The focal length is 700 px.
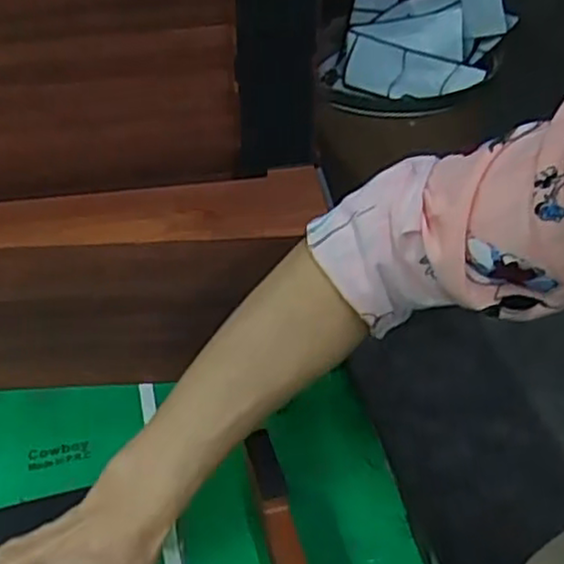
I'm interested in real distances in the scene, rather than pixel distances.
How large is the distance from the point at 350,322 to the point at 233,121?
19.5cm

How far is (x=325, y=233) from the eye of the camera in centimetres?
35.8

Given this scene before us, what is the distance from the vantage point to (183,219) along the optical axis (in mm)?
450

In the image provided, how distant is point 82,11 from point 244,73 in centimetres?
10.5

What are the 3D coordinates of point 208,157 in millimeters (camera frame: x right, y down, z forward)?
(-53, -87, 504)

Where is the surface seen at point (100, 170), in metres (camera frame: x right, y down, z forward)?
(-0.129, -0.079, 0.500)

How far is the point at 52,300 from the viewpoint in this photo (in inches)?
18.00

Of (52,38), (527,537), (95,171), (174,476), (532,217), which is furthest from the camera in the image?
(527,537)

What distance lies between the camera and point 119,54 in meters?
0.45

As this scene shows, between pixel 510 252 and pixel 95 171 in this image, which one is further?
pixel 95 171

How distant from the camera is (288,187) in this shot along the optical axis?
480mm

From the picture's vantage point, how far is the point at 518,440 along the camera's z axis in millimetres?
1244

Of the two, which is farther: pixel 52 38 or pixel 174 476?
pixel 52 38

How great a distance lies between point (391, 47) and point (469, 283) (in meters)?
1.13

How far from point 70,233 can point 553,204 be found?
0.938 feet

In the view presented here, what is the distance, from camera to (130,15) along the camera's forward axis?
433 millimetres

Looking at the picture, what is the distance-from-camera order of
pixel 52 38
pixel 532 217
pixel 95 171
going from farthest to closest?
pixel 95 171
pixel 52 38
pixel 532 217

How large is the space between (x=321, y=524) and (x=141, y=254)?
0.665ft

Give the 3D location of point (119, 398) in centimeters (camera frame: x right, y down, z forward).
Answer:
(-12.3, 8.8, 51.9)

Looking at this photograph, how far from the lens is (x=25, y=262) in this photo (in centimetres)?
43.8

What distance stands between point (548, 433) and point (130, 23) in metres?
1.06

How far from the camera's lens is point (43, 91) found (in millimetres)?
457
